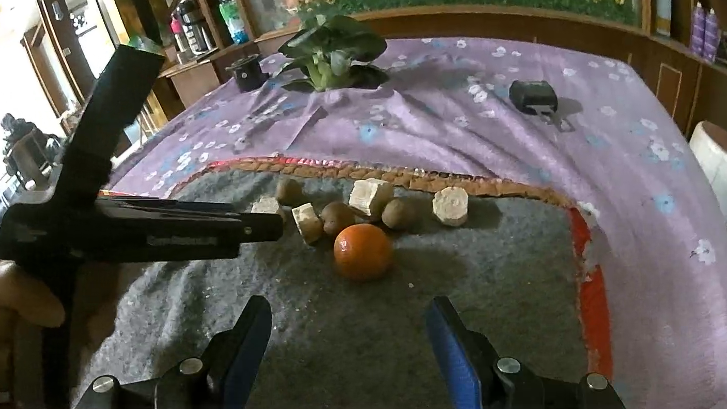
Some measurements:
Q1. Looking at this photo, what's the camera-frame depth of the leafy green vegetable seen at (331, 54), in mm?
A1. Approx. 380 mm

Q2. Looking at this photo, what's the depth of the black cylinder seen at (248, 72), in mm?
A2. Approx. 552 mm

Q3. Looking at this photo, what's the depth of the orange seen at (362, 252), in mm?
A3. Approx. 176 mm

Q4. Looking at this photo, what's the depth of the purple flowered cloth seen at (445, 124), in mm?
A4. Approx. 300 mm

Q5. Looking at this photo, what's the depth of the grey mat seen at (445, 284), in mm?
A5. Approx. 177 mm

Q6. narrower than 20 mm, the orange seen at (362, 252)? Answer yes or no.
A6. No

